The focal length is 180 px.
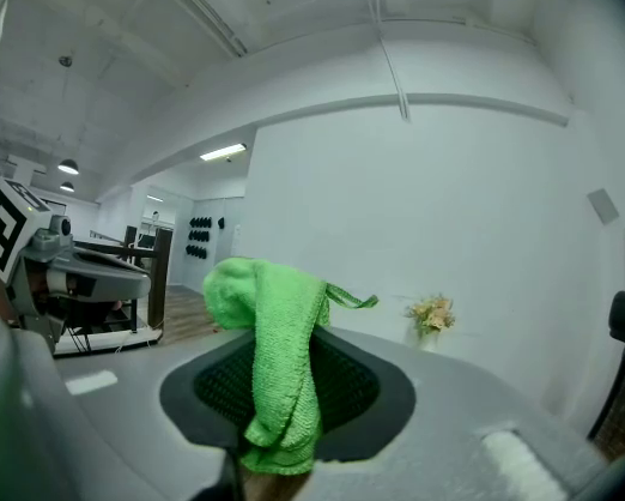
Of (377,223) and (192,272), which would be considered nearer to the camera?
(377,223)

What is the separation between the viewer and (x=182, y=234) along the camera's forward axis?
4392 mm

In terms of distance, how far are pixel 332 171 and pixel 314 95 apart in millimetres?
635

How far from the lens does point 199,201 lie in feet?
14.817

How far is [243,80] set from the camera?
1317 millimetres

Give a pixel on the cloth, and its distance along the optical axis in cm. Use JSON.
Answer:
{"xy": [277, 355], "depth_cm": 8.3}

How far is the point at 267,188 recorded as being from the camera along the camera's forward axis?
43.44 inches

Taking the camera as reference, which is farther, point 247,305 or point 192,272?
point 192,272

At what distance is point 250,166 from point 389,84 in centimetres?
108.8

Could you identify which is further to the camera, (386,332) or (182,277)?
(182,277)

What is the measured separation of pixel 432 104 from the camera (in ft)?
2.587

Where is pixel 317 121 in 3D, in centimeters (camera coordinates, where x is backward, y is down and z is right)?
(-102.9, -84.3, 5.4)

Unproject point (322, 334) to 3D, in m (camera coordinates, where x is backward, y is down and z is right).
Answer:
(-0.091, 0.044, 0.006)

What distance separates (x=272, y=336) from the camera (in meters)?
0.086

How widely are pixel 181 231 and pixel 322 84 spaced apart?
202.82 inches

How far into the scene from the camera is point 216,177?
13.849 ft

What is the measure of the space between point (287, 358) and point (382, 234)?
856 mm

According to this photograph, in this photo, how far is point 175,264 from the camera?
4.240 m
